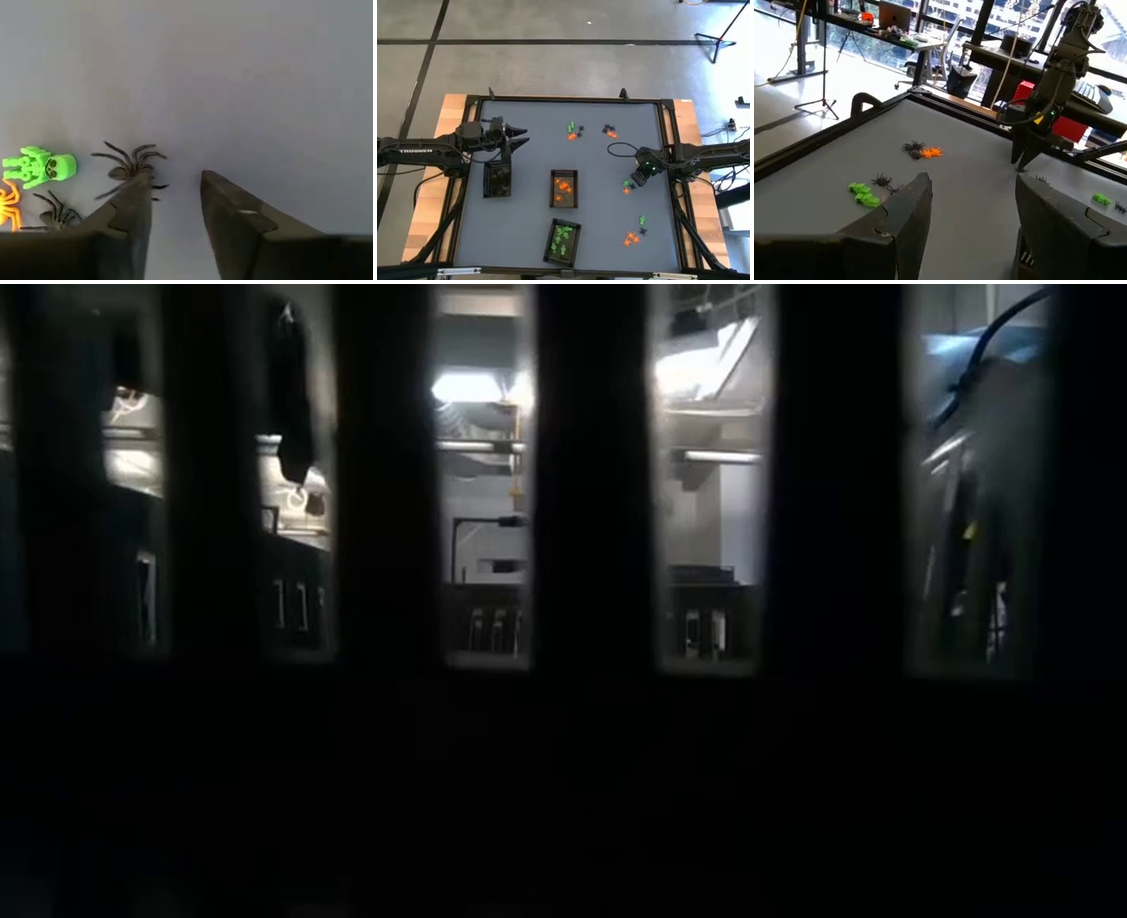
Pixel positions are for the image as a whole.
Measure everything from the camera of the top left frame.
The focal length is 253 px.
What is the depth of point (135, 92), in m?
0.11
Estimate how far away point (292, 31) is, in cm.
9.1
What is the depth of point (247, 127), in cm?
9.9
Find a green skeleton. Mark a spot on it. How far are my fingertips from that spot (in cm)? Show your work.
Where the fingertips would meet: pixel (178, 181), depth ≈ 10.9 cm
Green skeleton: pixel (42, 168), depth ≈ 11.4 cm
Forward = object depth − fingertip depth = 11.4 − 10.9 = 0.5 cm
Right of the fingertips ≈ -6.1 cm
Down from the fingertips ≈ -0.5 cm
Straight-line distance = √(forward² + right² + down²) = √(0.5² + (-6.1)² + (-0.5)²) = 6.1 cm
